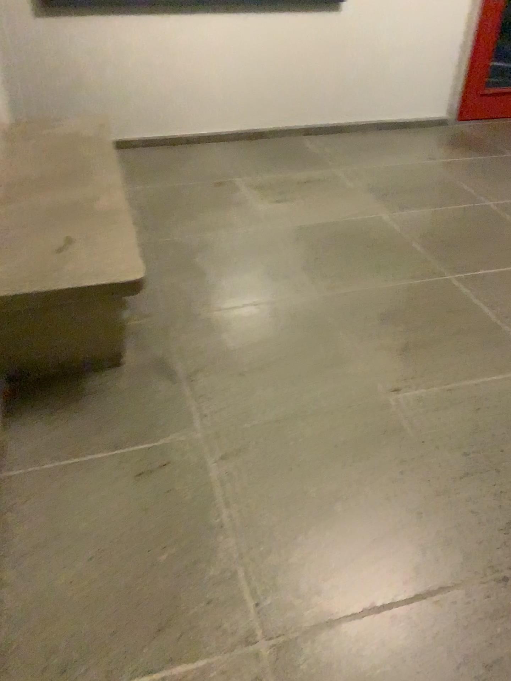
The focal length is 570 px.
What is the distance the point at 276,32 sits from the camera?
3.84m

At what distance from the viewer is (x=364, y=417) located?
6.38 ft

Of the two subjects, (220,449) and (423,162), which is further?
(423,162)

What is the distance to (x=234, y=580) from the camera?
1.46 m

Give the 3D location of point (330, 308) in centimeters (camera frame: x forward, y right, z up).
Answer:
(246, 33, 11)

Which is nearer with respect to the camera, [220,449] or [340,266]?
[220,449]

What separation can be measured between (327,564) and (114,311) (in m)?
1.08

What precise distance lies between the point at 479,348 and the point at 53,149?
83.6 inches

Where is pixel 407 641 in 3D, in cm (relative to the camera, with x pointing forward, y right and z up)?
(135, 36, -73)

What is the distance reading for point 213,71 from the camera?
3863 mm

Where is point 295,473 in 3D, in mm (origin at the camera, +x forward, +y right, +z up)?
(1745, 126, -432)

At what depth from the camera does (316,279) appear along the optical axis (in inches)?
105

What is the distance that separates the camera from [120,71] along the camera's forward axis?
369 cm

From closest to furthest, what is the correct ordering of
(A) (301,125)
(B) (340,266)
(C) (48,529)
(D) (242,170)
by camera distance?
1. (C) (48,529)
2. (B) (340,266)
3. (D) (242,170)
4. (A) (301,125)

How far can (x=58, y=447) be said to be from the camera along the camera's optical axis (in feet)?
5.94

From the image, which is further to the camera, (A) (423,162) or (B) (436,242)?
(A) (423,162)

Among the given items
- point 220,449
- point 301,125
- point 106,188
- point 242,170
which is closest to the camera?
point 220,449

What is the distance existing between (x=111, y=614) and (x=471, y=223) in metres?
2.72

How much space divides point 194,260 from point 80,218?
2.51 feet

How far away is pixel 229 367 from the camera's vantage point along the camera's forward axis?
7.02 feet

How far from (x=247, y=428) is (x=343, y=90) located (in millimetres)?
3207

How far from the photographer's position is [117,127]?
3.87 metres

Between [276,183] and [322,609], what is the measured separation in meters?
2.69
